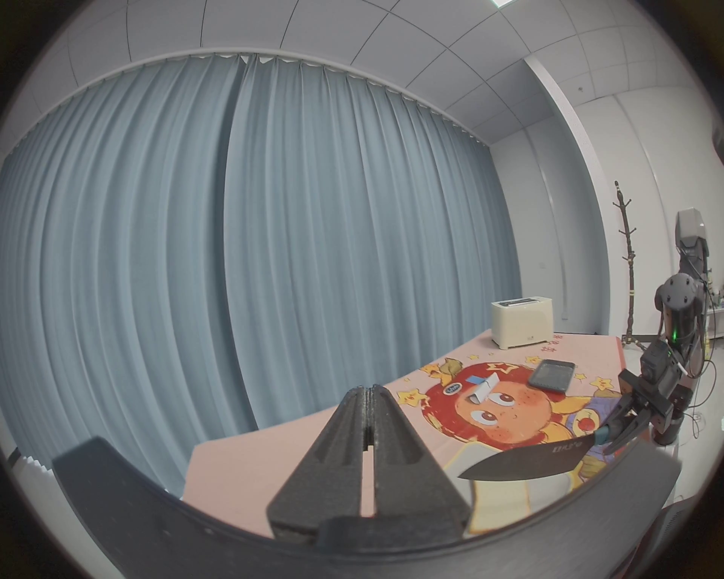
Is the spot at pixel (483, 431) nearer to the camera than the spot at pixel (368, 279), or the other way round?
The spot at pixel (483, 431).
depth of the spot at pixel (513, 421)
11.0 inches.
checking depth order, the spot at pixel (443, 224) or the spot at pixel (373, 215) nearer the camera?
The spot at pixel (373, 215).
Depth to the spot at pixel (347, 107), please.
44.0 inches.
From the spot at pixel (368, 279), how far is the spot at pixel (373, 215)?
15.4 inches.
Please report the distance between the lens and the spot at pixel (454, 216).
62.5 inches.
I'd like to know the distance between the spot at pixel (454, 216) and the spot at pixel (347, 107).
49.0 inches.
